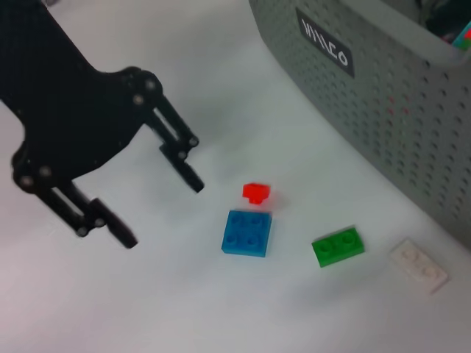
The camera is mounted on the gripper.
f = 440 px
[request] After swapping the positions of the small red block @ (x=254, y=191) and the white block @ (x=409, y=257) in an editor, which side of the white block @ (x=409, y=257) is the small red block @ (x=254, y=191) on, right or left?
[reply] right
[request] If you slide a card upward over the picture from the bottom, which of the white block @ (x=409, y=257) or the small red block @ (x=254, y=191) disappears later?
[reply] the small red block
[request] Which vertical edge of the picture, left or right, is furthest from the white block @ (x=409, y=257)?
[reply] left
